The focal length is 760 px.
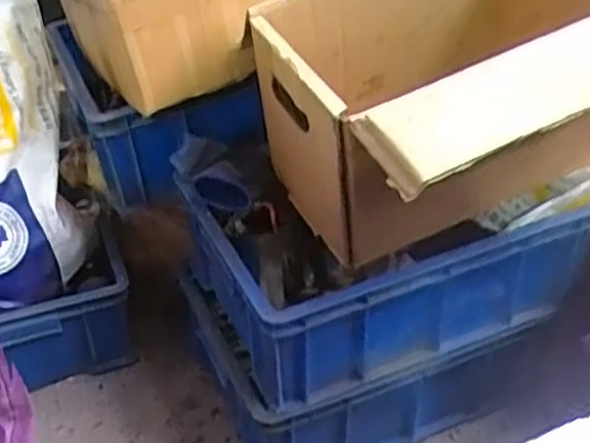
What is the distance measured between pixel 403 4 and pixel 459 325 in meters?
0.34

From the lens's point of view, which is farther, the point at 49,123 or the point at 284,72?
the point at 49,123

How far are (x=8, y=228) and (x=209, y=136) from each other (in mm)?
265

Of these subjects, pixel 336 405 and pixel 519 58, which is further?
pixel 336 405

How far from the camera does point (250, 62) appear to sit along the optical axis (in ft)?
2.72

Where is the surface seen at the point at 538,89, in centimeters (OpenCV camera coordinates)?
(18.9, -10.3, 61.9)

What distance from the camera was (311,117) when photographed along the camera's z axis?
66.5 cm

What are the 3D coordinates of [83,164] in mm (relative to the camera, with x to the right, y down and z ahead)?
(-282, -76, 989)

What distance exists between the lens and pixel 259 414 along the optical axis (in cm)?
78.3

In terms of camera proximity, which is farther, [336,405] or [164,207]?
[164,207]

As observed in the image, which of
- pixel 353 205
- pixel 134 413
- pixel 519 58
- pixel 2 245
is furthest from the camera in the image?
pixel 134 413

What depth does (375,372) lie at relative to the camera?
80.8cm

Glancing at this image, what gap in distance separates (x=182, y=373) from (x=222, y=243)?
0.23 meters

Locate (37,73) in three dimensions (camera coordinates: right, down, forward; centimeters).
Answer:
(-30.1, -17.4, 86.6)

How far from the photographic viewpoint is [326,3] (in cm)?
76.0

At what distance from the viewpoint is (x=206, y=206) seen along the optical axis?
844 mm

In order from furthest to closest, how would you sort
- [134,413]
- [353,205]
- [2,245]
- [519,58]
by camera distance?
[134,413], [2,245], [353,205], [519,58]

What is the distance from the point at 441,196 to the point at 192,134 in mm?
293

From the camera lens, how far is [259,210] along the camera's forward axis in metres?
0.89

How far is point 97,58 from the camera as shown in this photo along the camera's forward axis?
2.949 feet

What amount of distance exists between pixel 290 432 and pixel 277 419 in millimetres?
31

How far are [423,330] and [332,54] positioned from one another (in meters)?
0.31

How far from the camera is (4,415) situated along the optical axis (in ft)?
2.32
